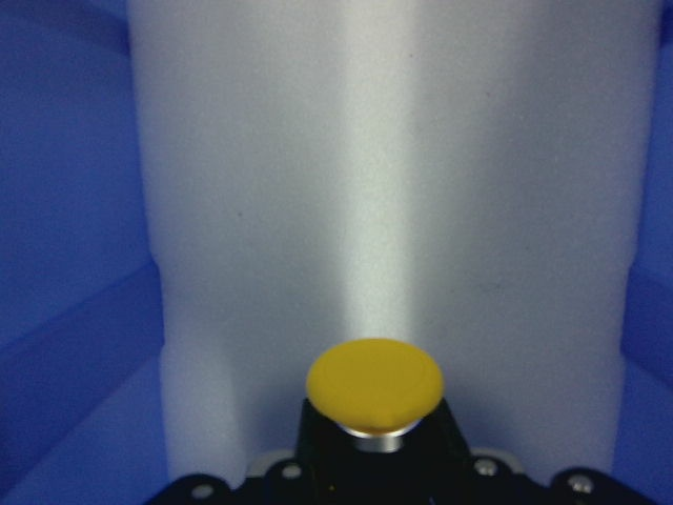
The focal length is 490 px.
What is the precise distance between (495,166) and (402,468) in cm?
10.5

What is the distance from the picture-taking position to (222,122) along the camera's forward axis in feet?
0.569

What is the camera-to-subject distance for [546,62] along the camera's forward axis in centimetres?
16.5

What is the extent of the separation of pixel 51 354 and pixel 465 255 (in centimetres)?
13.5

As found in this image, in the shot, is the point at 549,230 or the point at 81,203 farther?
the point at 549,230

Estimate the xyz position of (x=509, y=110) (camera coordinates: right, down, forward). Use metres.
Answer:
(0.059, -0.049, 0.169)

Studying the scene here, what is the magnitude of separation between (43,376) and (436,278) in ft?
0.418

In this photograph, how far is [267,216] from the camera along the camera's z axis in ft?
0.589

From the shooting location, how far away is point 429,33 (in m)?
0.165

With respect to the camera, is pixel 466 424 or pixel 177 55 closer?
pixel 466 424

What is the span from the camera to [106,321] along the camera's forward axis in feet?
0.499

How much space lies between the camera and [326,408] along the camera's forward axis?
5.46 inches

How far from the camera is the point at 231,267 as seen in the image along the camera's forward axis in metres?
0.184

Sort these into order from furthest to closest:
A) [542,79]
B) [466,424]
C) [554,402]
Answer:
[554,402] → [542,79] → [466,424]

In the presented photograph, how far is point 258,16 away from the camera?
167mm

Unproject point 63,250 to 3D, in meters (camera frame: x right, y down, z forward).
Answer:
(-0.075, 0.000, 0.134)

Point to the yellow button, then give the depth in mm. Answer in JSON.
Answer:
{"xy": [376, 383], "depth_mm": 145}

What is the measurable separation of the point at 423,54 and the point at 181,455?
0.180 metres
